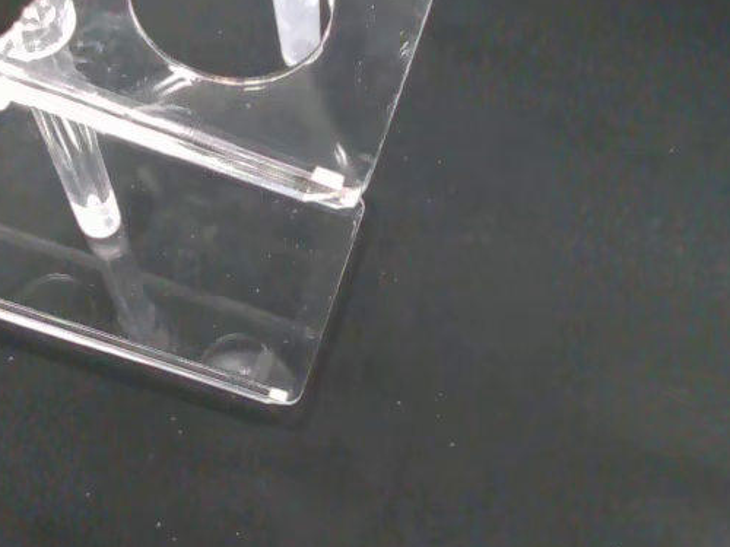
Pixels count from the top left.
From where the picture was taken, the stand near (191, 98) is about 19.7 centimetres away.
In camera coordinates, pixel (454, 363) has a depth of 36.7 centimetres.
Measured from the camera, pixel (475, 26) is 42.9 centimetres away.
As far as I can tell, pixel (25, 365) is 34.6 centimetres from the camera.
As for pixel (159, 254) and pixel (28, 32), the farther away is pixel (159, 254).
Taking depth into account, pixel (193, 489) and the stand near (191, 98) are 18.7 centimetres apart.
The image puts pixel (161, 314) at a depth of 35.8 centimetres.
